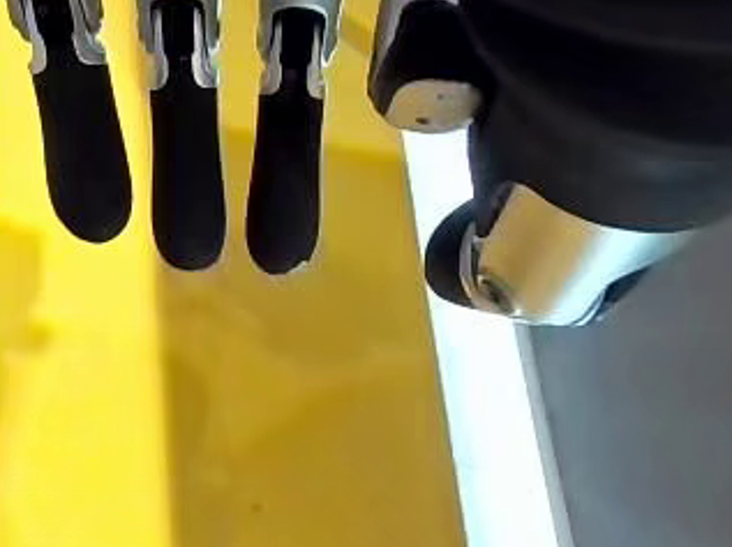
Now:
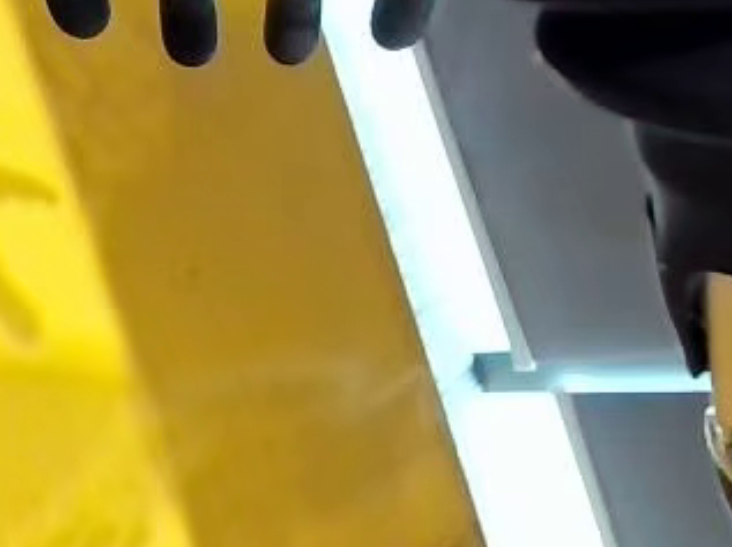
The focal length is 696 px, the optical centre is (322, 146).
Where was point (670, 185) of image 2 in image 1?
on the gripper
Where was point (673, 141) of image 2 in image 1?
on the gripper
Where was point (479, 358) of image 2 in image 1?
out of view
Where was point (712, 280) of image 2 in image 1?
on the gripper
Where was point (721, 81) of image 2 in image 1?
on the gripper
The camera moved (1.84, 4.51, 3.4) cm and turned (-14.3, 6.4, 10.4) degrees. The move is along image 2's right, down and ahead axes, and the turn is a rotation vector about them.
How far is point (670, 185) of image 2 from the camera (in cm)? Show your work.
Match in image 1: it moves with the camera, so can't triangulate
Estimated depth ~ 6.7 cm
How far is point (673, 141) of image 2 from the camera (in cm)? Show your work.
Match in image 1: it moves with the camera, so can't triangulate
Estimated depth ~ 6.3 cm
